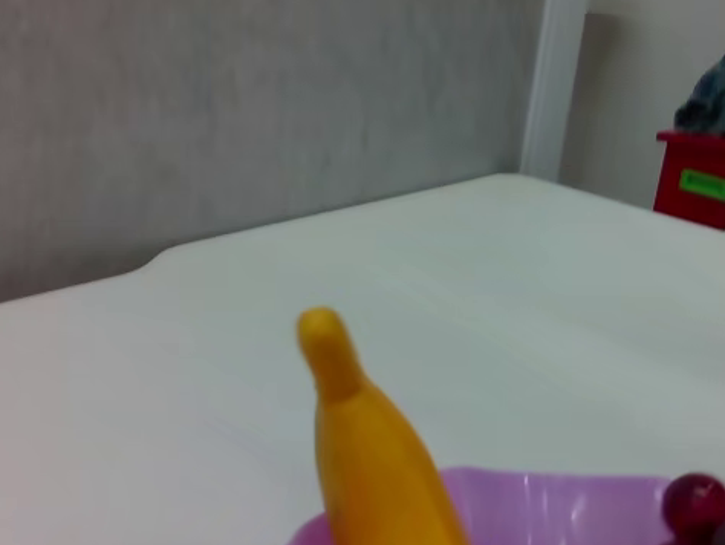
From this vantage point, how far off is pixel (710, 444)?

504 mm

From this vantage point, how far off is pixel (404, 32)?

854 mm

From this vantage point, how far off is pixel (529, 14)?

978 mm

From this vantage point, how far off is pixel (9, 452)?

461 mm

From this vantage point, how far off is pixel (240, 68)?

735 mm

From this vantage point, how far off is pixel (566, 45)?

1026 mm

